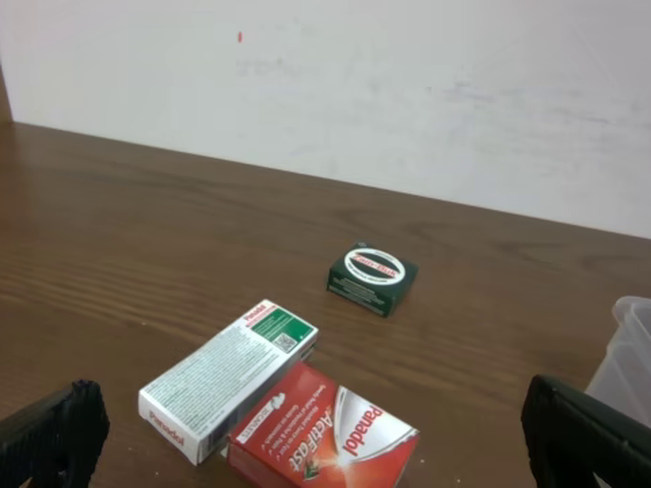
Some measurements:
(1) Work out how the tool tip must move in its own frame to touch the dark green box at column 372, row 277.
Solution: right by 6 cm, down by 12 cm and forward by 27 cm
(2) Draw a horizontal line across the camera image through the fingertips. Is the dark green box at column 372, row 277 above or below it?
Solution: above
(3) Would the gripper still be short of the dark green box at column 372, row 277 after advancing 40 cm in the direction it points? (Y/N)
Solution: N
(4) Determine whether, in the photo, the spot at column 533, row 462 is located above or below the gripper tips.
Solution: below
